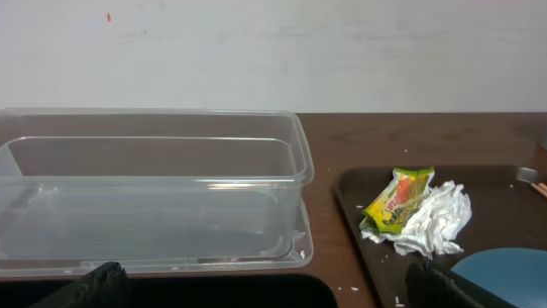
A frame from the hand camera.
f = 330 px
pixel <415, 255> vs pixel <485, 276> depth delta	56mm
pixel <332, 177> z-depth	435mm
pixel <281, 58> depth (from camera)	568mm
